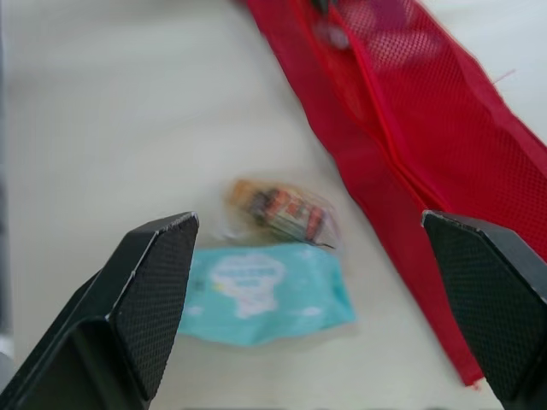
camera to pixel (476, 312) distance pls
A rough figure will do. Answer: Around 74 mm.
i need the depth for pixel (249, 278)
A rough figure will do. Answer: Estimated at 173 mm.
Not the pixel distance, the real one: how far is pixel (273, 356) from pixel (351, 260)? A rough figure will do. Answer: That's roughly 73 mm.
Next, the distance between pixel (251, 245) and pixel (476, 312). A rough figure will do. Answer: The distance is about 140 mm.
